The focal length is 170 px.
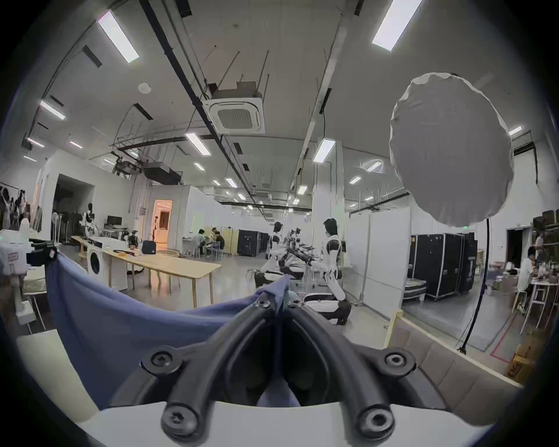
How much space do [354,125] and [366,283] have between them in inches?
194.21

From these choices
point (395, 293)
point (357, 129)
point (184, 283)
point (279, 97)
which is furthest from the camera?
point (357, 129)

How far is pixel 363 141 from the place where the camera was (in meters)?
5.324

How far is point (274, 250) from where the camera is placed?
360.5 cm

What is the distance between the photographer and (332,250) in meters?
2.110

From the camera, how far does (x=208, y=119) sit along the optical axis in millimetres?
3054

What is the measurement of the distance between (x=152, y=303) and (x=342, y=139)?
7226 mm

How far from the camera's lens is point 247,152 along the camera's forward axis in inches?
281.54

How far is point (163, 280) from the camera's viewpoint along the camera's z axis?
2956 mm

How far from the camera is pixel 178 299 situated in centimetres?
233.3

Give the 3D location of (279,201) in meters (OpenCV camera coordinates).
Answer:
(0.007, -1.217, 8.879)

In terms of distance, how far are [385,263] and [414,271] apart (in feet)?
5.800

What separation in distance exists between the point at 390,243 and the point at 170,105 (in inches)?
281.59

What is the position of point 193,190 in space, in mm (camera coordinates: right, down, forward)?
(-3840, -1484, 6648)

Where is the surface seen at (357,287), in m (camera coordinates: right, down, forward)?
(1.579, 1.277, 2.934)

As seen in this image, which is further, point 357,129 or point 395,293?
point 357,129

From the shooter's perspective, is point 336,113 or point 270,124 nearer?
point 336,113

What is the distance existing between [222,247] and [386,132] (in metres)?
7.741

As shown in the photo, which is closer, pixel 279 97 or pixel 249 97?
pixel 249 97

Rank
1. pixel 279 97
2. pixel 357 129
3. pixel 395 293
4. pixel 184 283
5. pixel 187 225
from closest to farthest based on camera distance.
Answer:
pixel 395 293
pixel 184 283
pixel 279 97
pixel 357 129
pixel 187 225

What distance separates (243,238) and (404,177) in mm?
7650

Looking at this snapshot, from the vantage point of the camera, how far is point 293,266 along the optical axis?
15.748ft

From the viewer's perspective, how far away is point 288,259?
4.954 meters
